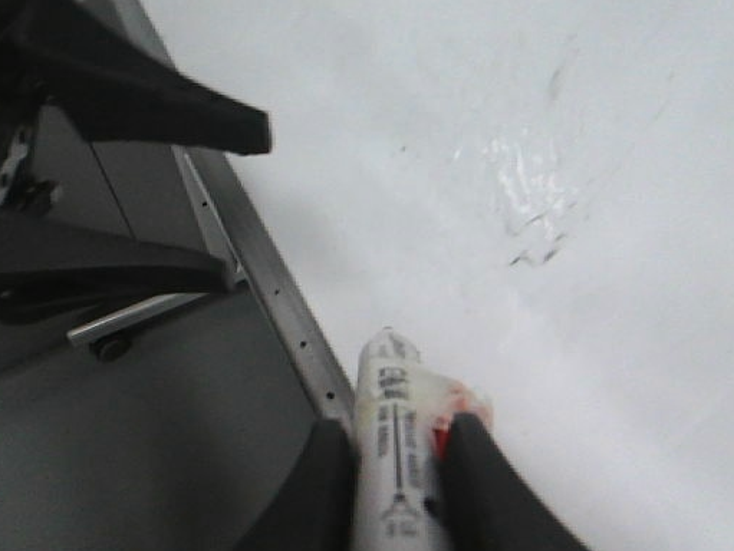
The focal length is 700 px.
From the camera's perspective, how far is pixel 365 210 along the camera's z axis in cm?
31.8

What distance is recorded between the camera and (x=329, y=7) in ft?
1.18

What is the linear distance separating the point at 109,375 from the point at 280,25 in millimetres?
1072

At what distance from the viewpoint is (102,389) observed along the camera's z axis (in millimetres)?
1305

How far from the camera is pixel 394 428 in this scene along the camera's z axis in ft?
0.38

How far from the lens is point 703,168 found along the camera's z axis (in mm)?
222

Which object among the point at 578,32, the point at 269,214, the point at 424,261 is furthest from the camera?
the point at 269,214

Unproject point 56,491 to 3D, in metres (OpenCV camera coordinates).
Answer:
(-0.522, 0.365, 1.218)

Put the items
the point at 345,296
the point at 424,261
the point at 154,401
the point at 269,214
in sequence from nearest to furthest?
the point at 424,261
the point at 345,296
the point at 269,214
the point at 154,401

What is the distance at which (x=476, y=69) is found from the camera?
0.29 meters

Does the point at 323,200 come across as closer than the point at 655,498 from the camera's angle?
No

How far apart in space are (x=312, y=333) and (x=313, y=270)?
0.100 ft

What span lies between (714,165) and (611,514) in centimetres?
11.6

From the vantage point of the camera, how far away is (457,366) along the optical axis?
271 mm

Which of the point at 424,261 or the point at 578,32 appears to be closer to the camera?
the point at 578,32

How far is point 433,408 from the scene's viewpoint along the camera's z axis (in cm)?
12.7

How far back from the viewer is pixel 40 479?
1.23 m

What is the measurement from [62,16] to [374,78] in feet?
0.51

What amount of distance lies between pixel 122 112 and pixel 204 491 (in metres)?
1.05

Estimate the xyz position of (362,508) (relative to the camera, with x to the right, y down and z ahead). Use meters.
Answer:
(-0.001, 0.031, 0.095)

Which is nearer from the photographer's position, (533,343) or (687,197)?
(687,197)

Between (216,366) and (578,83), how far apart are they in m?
1.10

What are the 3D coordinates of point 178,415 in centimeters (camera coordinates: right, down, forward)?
(-32.8, 24.5, 124.9)
